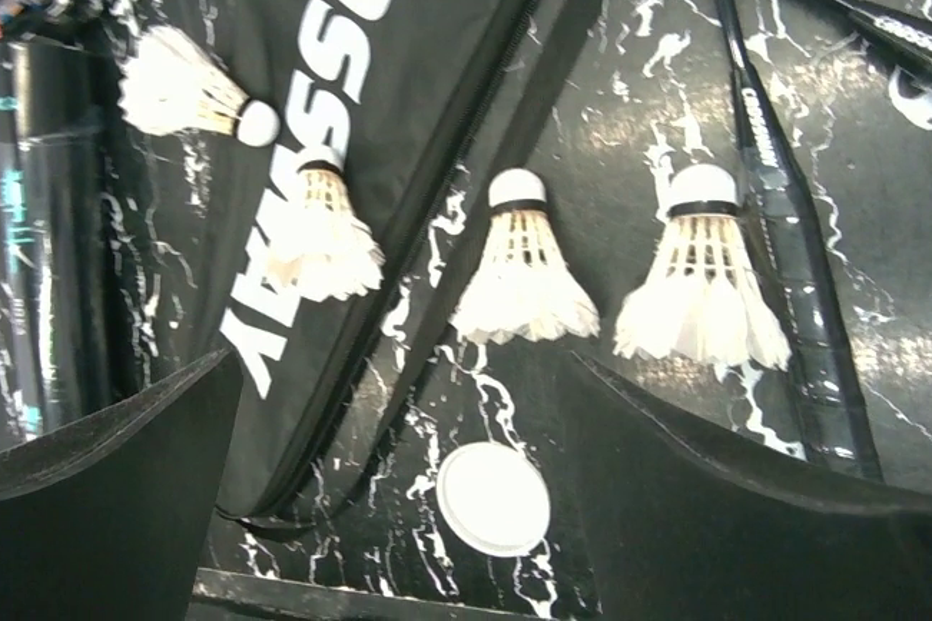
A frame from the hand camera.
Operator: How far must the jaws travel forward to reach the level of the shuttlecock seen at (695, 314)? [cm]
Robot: 6.3 cm
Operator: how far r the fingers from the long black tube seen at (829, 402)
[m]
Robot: 0.195 m
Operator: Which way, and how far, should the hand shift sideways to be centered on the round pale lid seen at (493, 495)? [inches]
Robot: right: 2.1 in
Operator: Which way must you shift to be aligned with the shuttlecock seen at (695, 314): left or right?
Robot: right
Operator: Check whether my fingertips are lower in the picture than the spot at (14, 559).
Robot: no
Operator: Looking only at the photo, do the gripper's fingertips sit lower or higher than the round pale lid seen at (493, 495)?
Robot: higher
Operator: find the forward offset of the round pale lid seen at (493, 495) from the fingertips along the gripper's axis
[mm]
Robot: 54 mm
